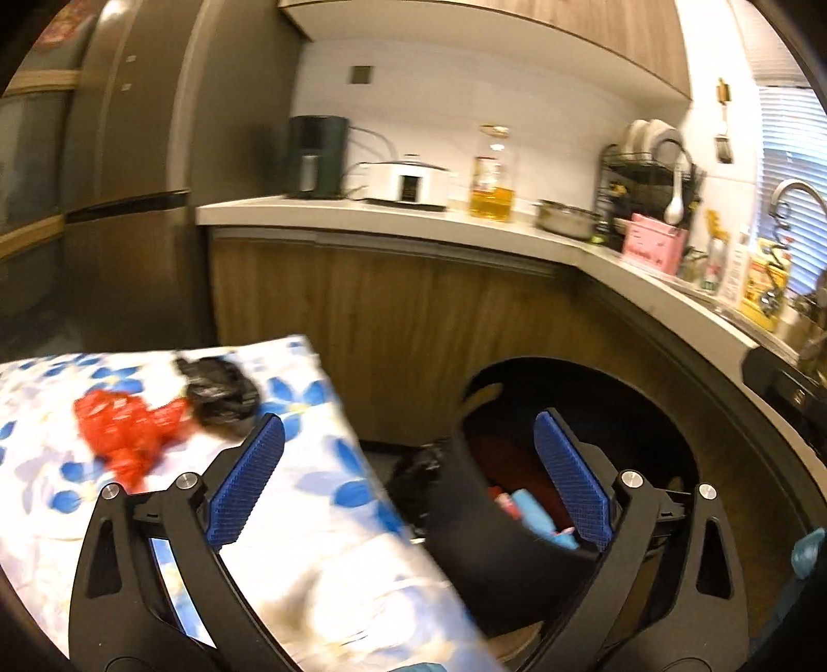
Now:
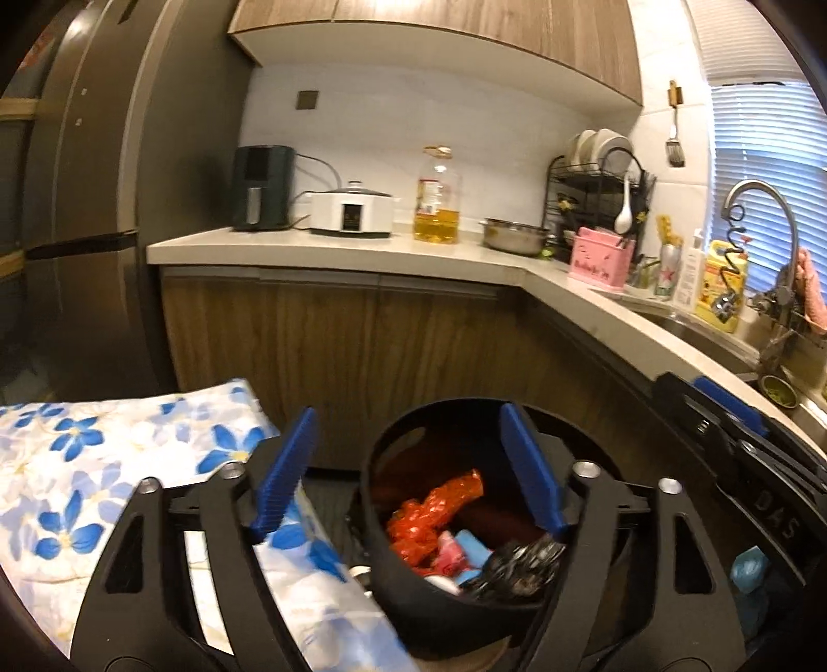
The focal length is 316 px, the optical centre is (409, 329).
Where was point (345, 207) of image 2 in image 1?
[403, 178]
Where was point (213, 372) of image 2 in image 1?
[260, 335]
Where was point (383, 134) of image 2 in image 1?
[438, 111]
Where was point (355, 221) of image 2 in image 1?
[412, 193]
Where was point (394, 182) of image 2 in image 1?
[449, 158]
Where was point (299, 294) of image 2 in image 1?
[356, 259]
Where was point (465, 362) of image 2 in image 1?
[518, 338]
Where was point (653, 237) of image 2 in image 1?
[701, 230]
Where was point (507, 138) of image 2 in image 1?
[560, 123]
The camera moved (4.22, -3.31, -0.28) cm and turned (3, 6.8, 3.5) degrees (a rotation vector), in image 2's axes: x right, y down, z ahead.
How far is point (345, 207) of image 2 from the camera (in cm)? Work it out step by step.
Same point in image 1: (403, 178)
Lens distortion: too large to triangulate
Estimated depth ≈ 85.6 cm
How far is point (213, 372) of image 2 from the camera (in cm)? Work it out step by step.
Same point in image 1: (260, 335)
Lens distortion: too large to triangulate
Estimated depth ≈ 76.2 cm
